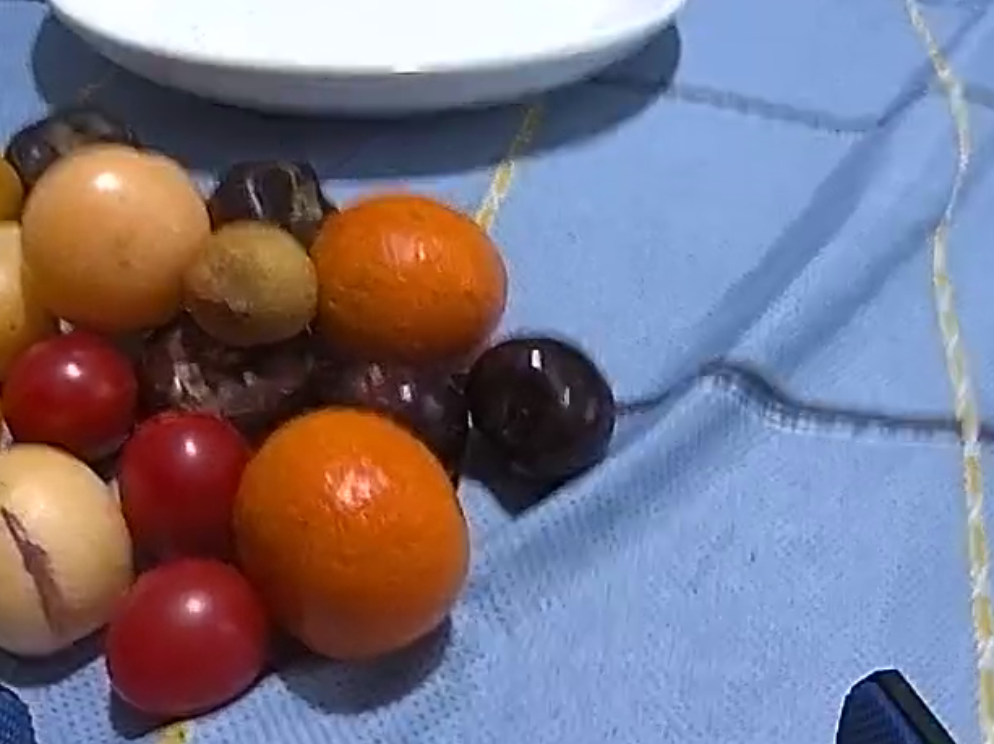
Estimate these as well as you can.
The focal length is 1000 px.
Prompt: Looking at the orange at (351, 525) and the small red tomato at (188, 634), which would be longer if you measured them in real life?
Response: orange

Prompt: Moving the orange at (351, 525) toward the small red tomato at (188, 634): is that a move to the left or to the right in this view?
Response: left

